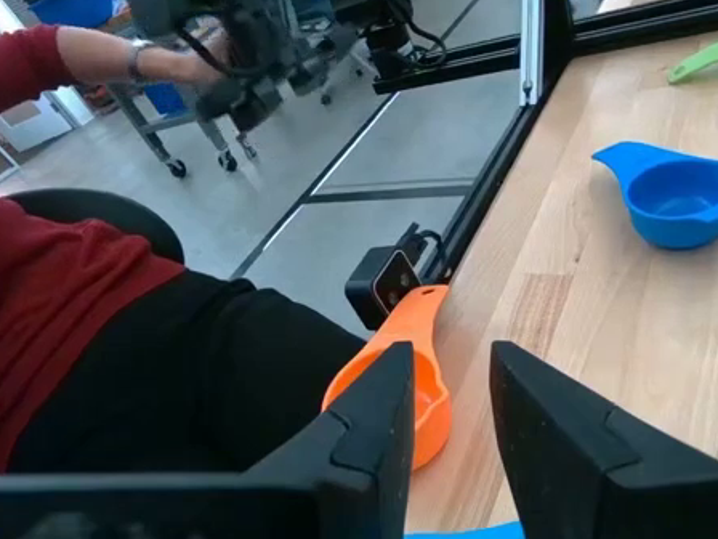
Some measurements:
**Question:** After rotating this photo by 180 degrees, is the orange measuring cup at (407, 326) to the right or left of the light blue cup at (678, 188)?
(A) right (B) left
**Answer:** A

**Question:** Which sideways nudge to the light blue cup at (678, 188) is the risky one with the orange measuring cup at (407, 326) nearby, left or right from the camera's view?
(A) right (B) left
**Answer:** B

